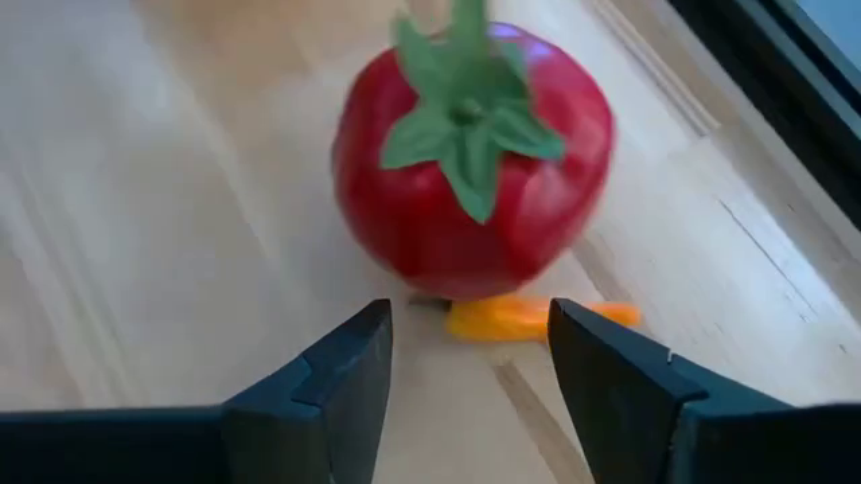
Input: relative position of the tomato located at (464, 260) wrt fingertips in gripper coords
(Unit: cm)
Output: About 0.5 cm left, 2.0 cm up and 1.1 cm back.
